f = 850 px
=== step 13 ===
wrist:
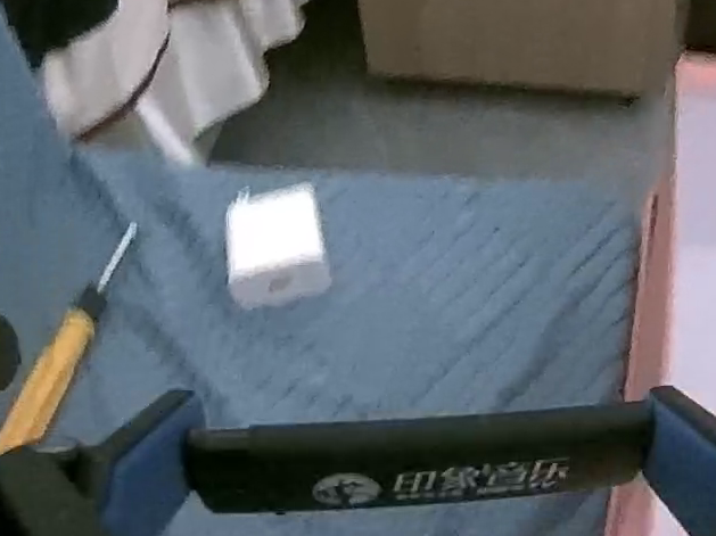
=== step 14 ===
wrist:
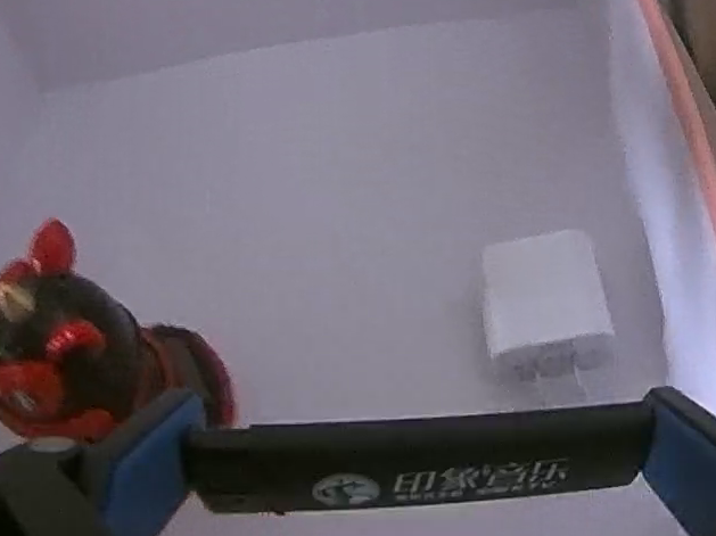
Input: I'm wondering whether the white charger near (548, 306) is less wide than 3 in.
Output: yep
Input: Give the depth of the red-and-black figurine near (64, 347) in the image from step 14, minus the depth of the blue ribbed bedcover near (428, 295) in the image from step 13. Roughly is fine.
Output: -8 in
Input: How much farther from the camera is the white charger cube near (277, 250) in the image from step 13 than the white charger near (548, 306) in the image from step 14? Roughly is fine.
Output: 6 in
